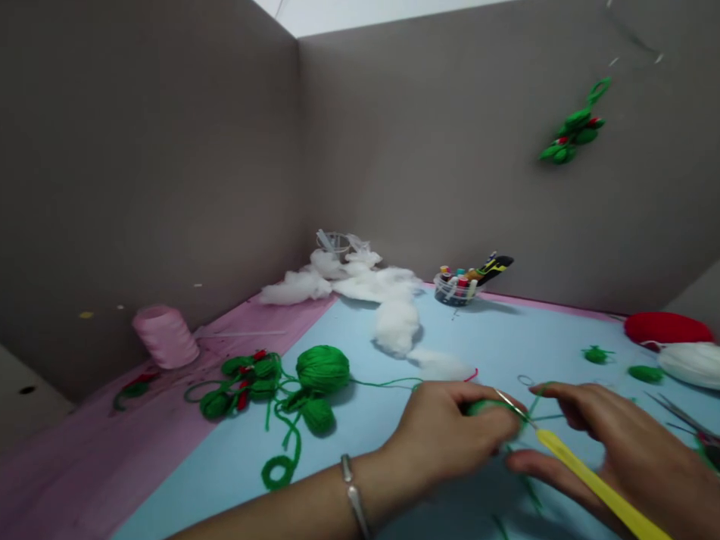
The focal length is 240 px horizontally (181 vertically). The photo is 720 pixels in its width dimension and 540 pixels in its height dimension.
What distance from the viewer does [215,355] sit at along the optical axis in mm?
334

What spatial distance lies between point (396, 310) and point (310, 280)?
0.599 ft

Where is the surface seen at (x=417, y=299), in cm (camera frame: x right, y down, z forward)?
(12.4, 8.7, 52.5)

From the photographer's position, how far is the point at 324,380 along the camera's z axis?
269 millimetres

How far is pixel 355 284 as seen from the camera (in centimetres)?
50.2

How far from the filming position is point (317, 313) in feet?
1.506

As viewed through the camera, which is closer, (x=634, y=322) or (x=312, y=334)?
(x=312, y=334)

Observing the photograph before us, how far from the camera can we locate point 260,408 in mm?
266

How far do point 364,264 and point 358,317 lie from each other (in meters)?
0.168

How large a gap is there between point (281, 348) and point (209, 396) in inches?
4.68

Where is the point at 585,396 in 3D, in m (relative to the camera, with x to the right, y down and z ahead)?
(0.161, 0.120, 0.179)

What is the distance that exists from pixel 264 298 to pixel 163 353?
0.179m

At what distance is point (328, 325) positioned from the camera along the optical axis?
0.427 m

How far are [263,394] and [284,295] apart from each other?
0.219 meters

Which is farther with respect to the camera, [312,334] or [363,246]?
[363,246]

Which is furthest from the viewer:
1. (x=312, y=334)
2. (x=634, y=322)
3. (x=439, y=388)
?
(x=634, y=322)

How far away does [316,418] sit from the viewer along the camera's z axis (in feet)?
0.787

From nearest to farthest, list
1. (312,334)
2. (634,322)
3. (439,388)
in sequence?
1. (439,388)
2. (312,334)
3. (634,322)

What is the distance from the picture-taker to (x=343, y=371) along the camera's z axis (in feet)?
0.913

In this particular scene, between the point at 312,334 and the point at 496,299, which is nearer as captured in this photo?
the point at 312,334

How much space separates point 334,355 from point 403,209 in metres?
0.486

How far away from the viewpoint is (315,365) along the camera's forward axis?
0.895 feet

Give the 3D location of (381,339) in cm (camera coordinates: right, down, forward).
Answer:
(3.2, 14.1, 36.5)
